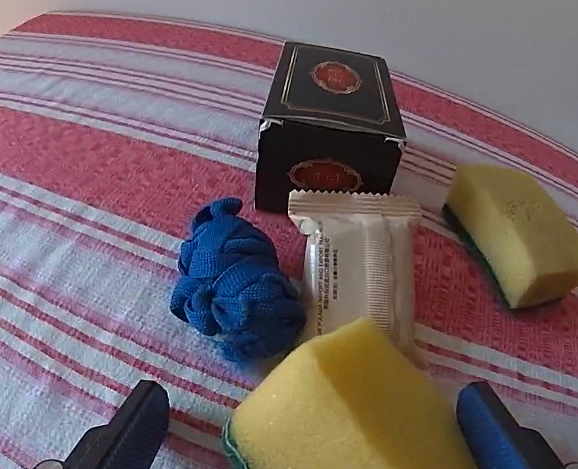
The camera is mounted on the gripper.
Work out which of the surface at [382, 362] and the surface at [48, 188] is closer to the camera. the surface at [382, 362]
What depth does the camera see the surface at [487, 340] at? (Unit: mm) 150 mm
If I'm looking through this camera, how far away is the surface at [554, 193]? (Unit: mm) 241 mm
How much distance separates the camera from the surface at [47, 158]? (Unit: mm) 187 mm
